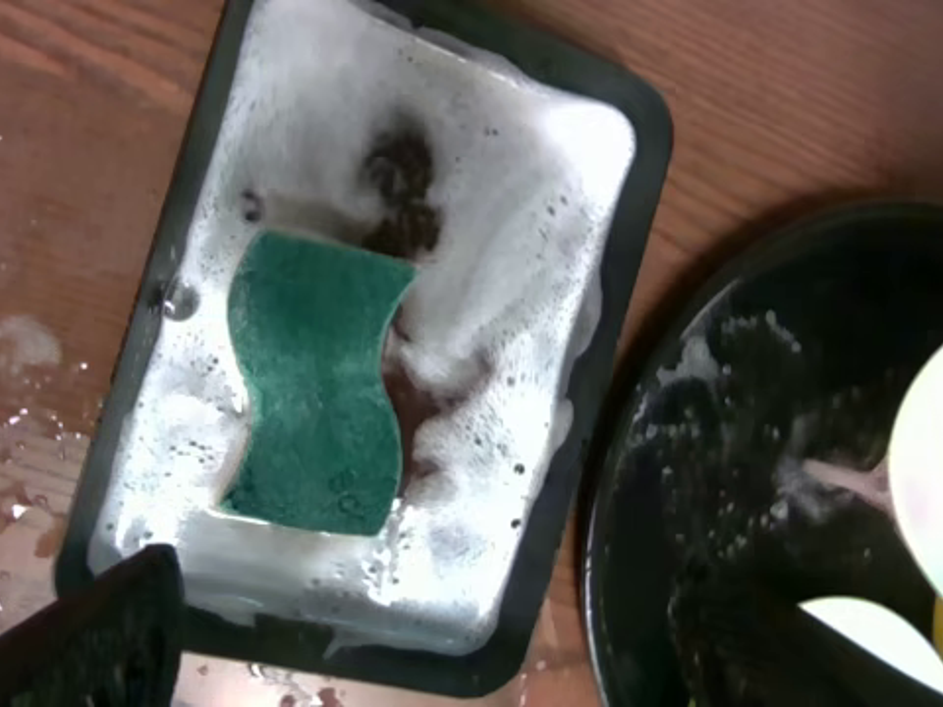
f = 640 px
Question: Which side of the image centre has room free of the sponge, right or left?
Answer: Right.

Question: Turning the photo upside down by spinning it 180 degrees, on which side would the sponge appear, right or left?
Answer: Right.

